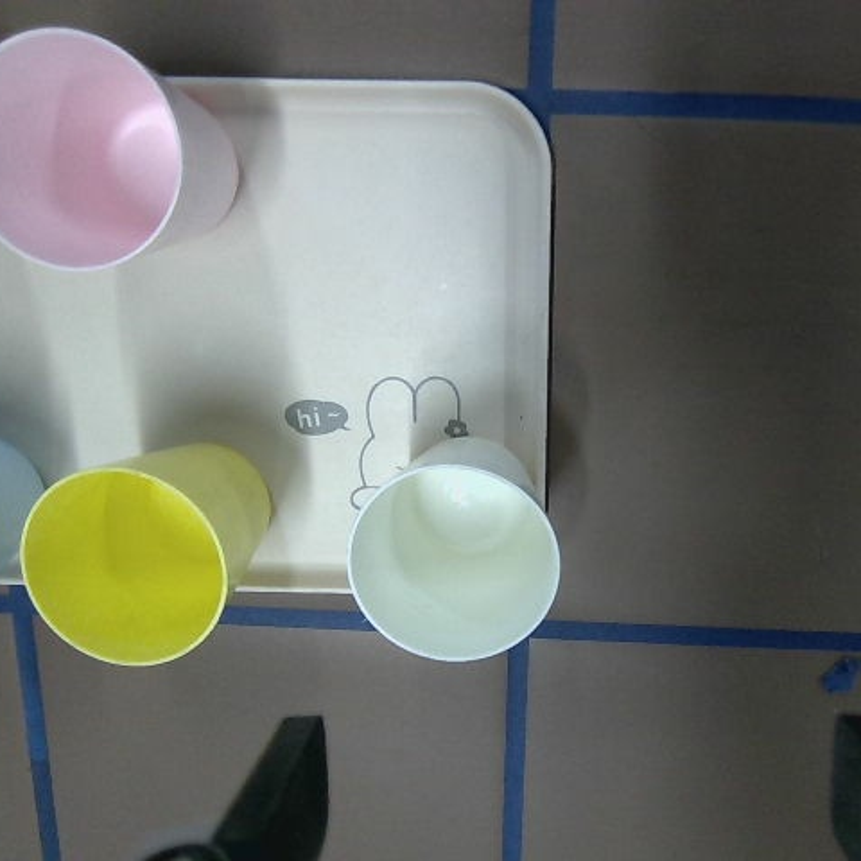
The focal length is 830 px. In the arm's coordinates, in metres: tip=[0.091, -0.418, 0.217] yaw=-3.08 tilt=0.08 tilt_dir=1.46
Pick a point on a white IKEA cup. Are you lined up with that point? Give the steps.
White IKEA cup: pixel (452, 551)
Where the gripper would land: (560, 464)
Offset right in the picture ≈ -0.051 m
Offset up in the picture ≈ -0.040 m
Picture right, in the arm's axes = (cos(yaw), sin(yaw)) = (cos(-3.08), sin(-3.08)) = (-0.998, -0.062)
Picture up, in the arm's axes = (-sin(yaw), cos(yaw)) = (0.062, -0.998)
Move = offset right × picture right + offset up × picture up = -0.051 × (-0.998, -0.062) + (-0.040) × (0.062, -0.998) = (0.048, 0.043) m
Goal = tip + move = (0.091, -0.418) + (0.048, 0.043) = (0.139, -0.375) m
Length of the move = √(0.048² + 0.043²) = 0.064 m
Lined up (within 0.02 m)? 0.064 ≥ 0.02, so no
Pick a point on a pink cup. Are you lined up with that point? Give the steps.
Pink cup: pixel (90, 162)
Where the gripper would land: (560, 464)
Offset right in the picture ≈ -0.180 m
Offset up in the picture ≈ 0.132 m
Picture right, in the arm's axes = (cos(yaw), sin(yaw)) = (cos(-3.08), sin(-3.08)) = (-0.998, -0.062)
Picture up, in the arm's axes = (-sin(yaw), cos(yaw)) = (0.062, -0.998)
Move = offset right × picture right + offset up × picture up = -0.180 × (-0.998, -0.062) + 0.132 × (0.062, -0.998) = (0.188, -0.121) m
Goal = tip + move = (0.091, -0.418) + (0.188, -0.121) = (0.279, -0.539) m
Length of the move = √(0.188² + (-0.121)²) = 0.224 m
Lined up (within 0.02 m)? 0.224 ≥ 0.02, so no
